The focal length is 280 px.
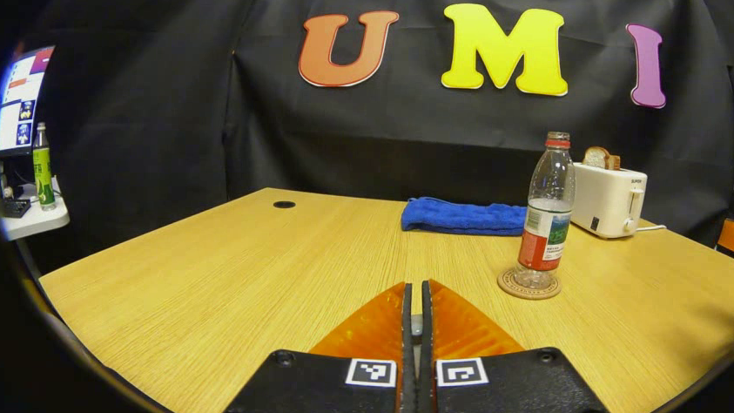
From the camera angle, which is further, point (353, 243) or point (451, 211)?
point (451, 211)

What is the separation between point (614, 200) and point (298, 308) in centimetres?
55.8

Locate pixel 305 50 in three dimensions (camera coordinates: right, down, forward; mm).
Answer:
(-221, -543, 738)

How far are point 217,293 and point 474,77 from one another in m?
0.726

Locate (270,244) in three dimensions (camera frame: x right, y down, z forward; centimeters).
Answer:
(-15.9, 7.3, 43.5)

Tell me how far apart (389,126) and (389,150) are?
0.070 metres

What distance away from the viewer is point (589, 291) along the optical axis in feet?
0.861

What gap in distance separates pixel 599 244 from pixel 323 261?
498mm

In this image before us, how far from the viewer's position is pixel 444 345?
0.096 meters

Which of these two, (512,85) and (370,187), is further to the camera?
(370,187)

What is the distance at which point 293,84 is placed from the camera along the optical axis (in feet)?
2.496

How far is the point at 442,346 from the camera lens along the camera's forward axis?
0.312ft

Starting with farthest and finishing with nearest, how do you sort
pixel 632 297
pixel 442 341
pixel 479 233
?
pixel 479 233 → pixel 632 297 → pixel 442 341

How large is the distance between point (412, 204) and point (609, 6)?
2.978ft

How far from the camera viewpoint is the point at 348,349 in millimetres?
96

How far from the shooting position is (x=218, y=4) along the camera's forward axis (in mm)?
625

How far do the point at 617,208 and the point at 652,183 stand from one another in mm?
343

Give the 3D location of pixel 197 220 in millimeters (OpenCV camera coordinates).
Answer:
(-347, 43, 491)

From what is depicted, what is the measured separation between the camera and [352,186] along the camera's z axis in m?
0.775

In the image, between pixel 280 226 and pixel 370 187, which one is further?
pixel 370 187

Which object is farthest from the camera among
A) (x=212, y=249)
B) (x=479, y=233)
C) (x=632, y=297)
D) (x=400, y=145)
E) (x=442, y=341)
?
(x=400, y=145)

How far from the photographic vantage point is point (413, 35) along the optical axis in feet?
2.057

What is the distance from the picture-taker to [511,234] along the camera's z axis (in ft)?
1.585
